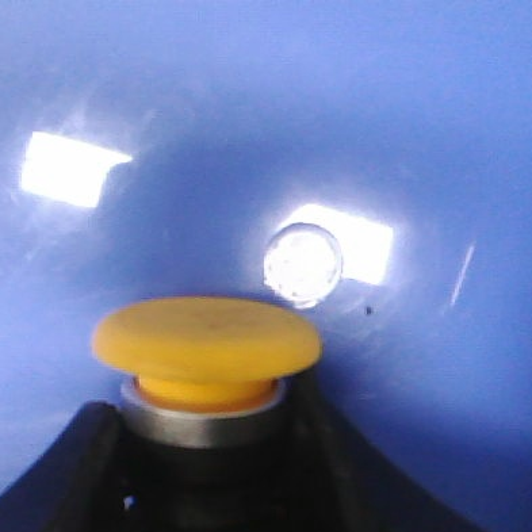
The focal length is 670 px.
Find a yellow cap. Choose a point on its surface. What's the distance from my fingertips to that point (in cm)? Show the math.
Where the fingertips would meet: at (204, 487), depth ~ 11.6 cm
Yellow cap: at (203, 355), depth ~ 10.4 cm
Ahead = object depth - fingertip depth = 10.4 - 11.6 = -1.2 cm
Right of the fingertips ~ 0.0 cm
Down from the fingertips ~ -2.4 cm
Distance = sqrt(ahead**2 + right**2 + down**2) = sqrt((-1.2)**2 + 0.0**2 + (-2.4)**2) = 2.7 cm
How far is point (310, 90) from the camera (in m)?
0.126
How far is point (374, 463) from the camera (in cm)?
9.6
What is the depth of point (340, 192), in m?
0.128
